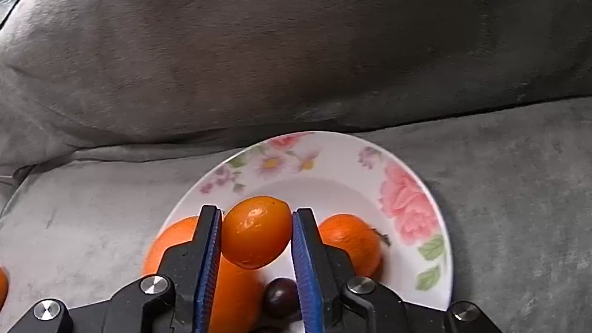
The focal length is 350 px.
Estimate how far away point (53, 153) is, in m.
0.409
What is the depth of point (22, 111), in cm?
37.2
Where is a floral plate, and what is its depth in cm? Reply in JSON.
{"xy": [324, 171], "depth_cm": 20.4}
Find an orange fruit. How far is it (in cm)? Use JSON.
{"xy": [257, 226], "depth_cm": 12.1}
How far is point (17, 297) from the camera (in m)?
0.307
